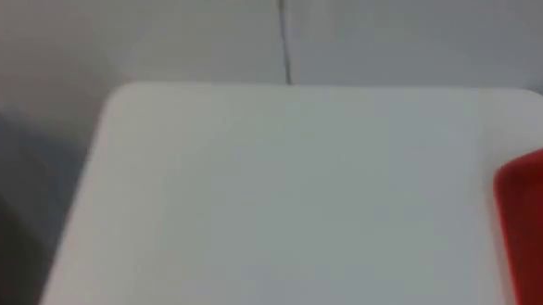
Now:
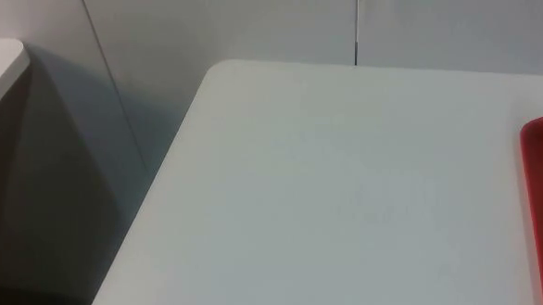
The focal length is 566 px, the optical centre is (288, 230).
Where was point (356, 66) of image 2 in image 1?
[290, 85]
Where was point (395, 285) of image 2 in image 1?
out of view
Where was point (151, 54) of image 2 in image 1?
[33, 81]
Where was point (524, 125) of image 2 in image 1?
[499, 169]
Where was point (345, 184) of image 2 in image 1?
[287, 266]
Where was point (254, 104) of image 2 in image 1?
[168, 149]
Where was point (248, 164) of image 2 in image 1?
[165, 243]
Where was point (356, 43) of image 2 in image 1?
[288, 60]
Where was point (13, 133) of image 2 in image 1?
out of view
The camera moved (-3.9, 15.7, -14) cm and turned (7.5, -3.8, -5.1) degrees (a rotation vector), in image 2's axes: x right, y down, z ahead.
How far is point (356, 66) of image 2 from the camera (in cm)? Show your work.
Same point in image 1: (290, 85)
Lens distortion: small
With the camera's turn undone = (290, 85) rotated by (-7.5, 3.8, 5.1) degrees = (336, 164)
Parallax in y = 164 - 66 = 98 px
Pixels from centre = 164 - 230 = -66 px
Depth = (focal length × move down - pixels from centre × move ahead) / parallax = (566 × 15.7 - (-66) × (-14)) / 98 = (8886.2 - 924) / 98 = 7962.2 / 98 = 81.2 cm
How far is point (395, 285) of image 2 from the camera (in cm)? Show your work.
Same point in image 1: out of view, so can't triangulate
Depth ≈ 56.0 cm
